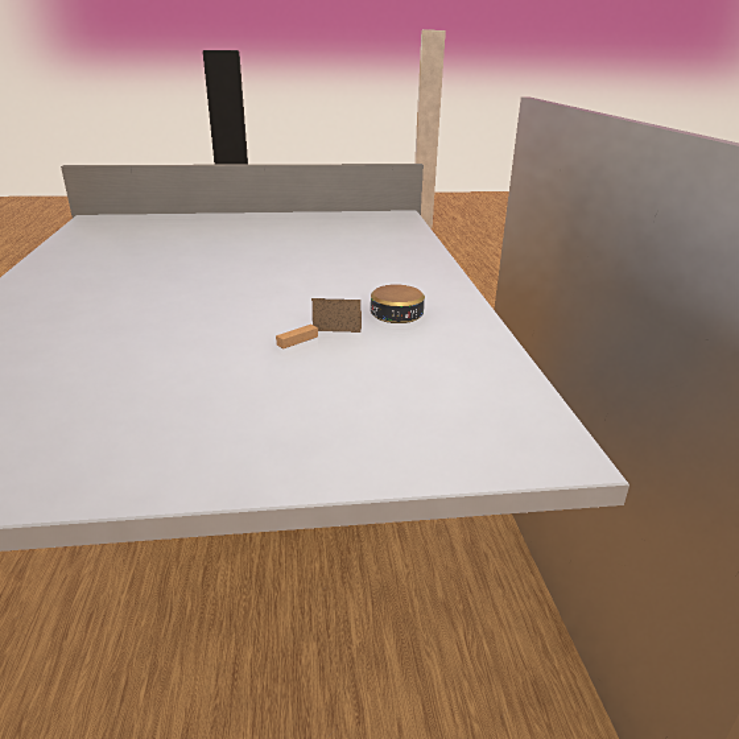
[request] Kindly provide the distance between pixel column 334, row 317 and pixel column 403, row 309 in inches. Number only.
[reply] 4
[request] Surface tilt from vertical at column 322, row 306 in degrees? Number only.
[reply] 0
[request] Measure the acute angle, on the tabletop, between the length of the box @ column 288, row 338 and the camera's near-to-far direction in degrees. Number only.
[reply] 48
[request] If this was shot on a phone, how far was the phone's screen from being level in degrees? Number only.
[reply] 61
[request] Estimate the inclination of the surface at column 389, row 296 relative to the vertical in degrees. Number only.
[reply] 88
